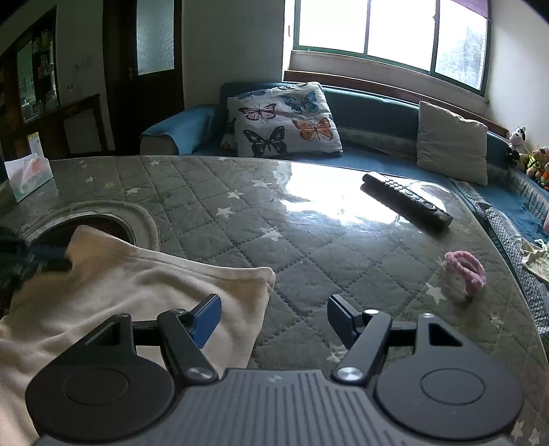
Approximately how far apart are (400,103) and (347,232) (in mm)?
1616

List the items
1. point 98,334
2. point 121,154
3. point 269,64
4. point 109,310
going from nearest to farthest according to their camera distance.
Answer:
point 98,334, point 109,310, point 269,64, point 121,154

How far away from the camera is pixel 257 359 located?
0.573ft

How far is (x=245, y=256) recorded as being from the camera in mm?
263

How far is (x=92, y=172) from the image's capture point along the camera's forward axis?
440mm

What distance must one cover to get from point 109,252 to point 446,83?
9.195 feet

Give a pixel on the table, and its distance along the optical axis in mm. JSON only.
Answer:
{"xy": [309, 240], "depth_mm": 285}

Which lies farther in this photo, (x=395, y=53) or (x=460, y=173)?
(x=395, y=53)

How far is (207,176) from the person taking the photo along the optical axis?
1.335 ft

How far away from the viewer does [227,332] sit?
18.5cm

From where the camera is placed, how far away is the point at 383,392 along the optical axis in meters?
0.05

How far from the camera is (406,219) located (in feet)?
1.08

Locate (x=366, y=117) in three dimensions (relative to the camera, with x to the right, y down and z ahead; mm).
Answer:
(611, -794, 1474)

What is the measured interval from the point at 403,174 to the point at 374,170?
0.646ft

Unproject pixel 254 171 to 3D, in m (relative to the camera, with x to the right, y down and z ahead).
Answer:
(-0.035, -0.114, 0.425)

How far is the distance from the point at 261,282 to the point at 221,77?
6.174ft

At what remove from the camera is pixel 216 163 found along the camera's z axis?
451 mm

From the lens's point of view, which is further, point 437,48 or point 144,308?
point 437,48
